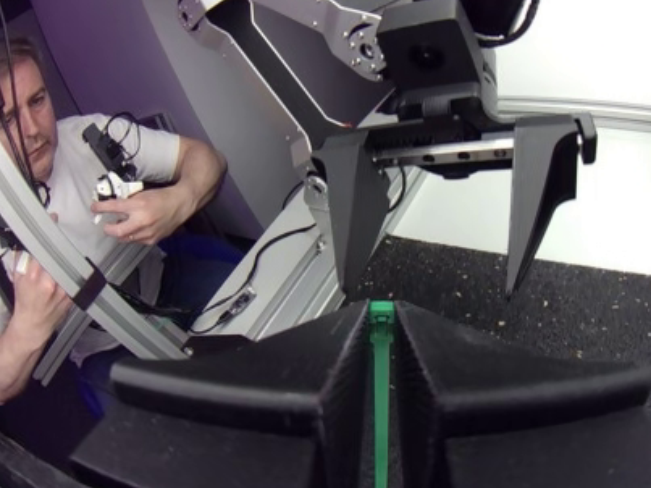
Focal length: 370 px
Q1. How much is the distance from the spot at (330,272) to the spot at (97,44)?
A. 160.0 cm
B. 74.1 cm
A1. A

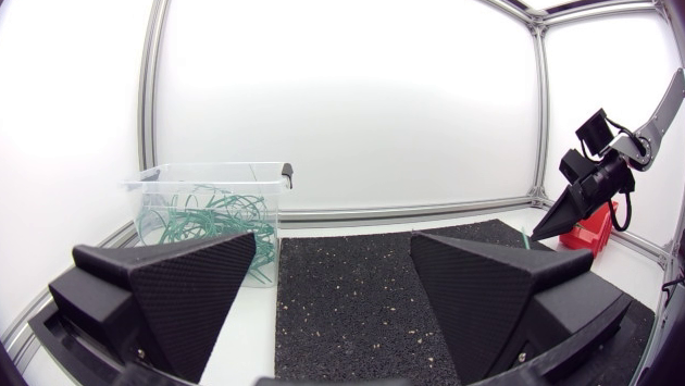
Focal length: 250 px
Q2. How much is the distance from the spot at (204,125) to the spot at (125,127)?
A. 21.5 cm
B. 34.5 cm
A2. A

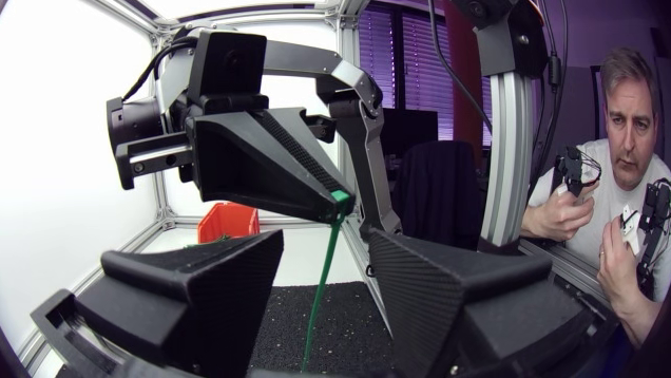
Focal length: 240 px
Q3. How much is the distance from the spot at (313,235) to the spot at (338,242)?
A. 4.4 cm
B. 9.3 cm
A3. B

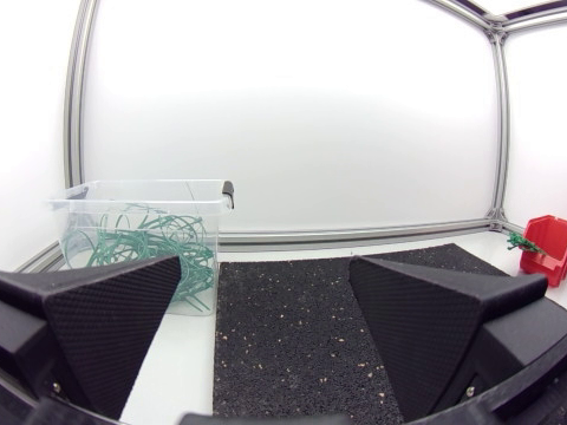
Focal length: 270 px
Q4. How much is the distance from the spot at (295,409) to the spot at (453,194)?
A. 394.3 cm
B. 79.6 cm
C. 231.3 cm
D. 135.7 cm
A4. B

